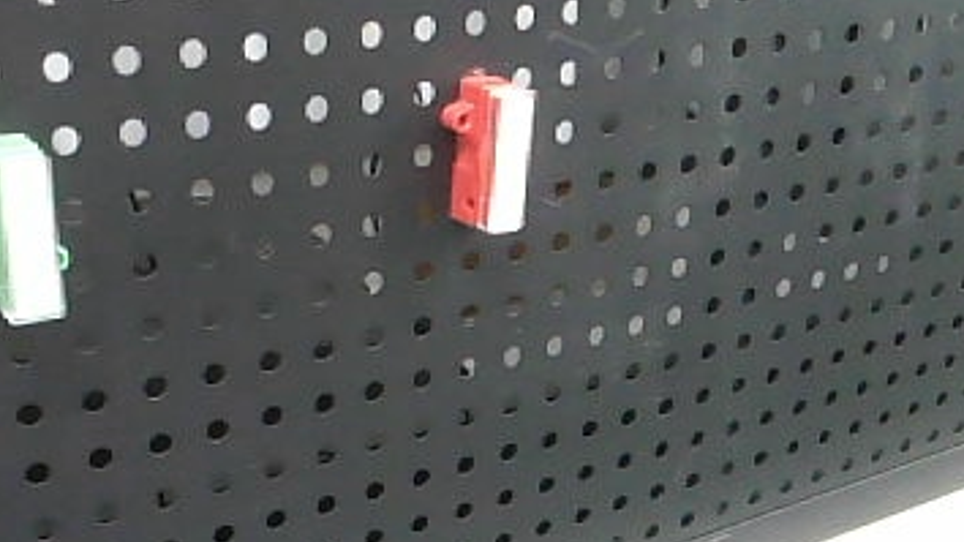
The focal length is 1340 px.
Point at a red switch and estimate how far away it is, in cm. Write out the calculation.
Location: (488, 118)
Endpoints: (477, 226), (491, 74)
Size in pixels = √((491 − 477)² + (226 − 74)²) = 153 px
Actual size ≈ 3.8 cm
Depth = focal length × actual size ÷ size in pixels = 1340 × 3.8 ÷ 153 = 33.3 cm
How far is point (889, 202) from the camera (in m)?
0.45
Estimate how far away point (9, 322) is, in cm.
30.5
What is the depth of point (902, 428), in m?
0.51
